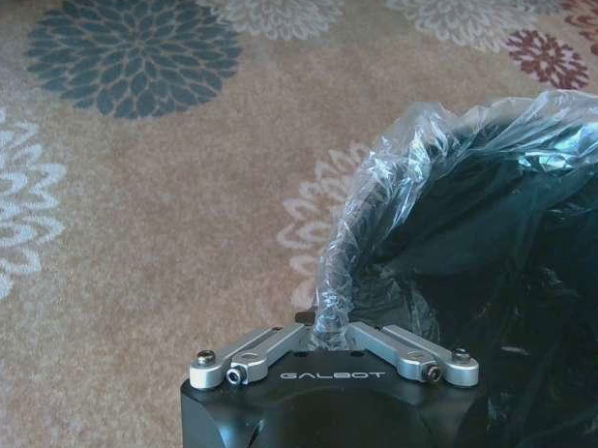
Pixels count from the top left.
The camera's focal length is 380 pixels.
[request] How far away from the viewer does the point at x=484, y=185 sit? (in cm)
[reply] 20.6 cm.
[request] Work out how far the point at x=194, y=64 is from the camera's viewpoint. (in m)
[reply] 0.717 m.
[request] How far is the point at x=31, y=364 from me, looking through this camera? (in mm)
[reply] 437 mm.
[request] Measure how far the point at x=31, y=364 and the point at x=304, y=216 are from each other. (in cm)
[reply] 39.6 cm.
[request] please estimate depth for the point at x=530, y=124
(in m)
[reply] 0.177 m.
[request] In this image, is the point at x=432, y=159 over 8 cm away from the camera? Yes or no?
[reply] Yes.
